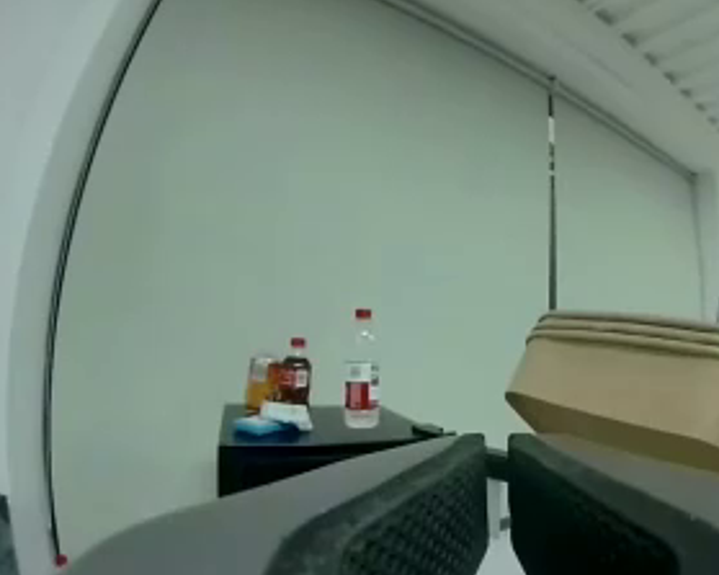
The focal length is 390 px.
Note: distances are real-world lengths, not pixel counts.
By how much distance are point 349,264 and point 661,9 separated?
210.2 cm

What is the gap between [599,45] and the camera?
157.2 cm

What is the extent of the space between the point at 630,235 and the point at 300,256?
1.834 metres

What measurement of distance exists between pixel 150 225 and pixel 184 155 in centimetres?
22.7

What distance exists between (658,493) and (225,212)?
125.9 cm

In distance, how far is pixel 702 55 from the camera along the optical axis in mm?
1490

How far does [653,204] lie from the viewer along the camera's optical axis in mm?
1989

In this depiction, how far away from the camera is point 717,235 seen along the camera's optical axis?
207.4 centimetres

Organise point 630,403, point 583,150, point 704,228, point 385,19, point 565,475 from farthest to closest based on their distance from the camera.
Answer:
point 704,228, point 583,150, point 385,19, point 630,403, point 565,475

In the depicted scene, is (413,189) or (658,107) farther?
(658,107)

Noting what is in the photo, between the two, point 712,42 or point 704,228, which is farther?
point 704,228

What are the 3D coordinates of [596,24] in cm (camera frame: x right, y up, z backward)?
(119.1, 145.5, -154.7)

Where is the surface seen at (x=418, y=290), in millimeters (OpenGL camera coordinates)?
(204, -11, -1375)

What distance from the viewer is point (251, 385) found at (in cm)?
82.6

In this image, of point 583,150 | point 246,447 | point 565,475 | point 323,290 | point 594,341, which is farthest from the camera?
point 583,150

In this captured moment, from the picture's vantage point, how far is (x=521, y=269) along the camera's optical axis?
60.51 inches

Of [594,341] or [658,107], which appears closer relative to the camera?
[594,341]

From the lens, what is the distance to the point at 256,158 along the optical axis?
124.4cm

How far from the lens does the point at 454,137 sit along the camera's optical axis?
4.910ft

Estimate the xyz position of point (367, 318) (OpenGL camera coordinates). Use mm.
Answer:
(14, -62, -801)

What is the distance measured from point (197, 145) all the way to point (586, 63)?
1848 millimetres

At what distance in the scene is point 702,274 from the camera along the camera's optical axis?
2.156 m

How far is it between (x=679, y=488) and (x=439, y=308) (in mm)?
1358
